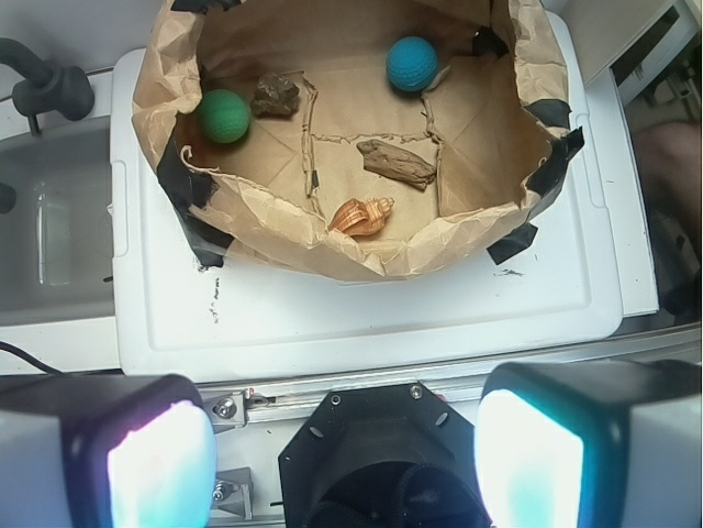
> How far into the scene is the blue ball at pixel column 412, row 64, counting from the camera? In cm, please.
27.3
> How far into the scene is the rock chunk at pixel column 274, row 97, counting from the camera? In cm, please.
28.0
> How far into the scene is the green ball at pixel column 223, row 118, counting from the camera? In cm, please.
27.5
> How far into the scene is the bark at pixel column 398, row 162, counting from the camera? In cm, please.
29.3
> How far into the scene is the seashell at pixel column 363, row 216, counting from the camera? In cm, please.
26.6
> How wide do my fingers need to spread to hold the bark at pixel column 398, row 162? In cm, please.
2.5
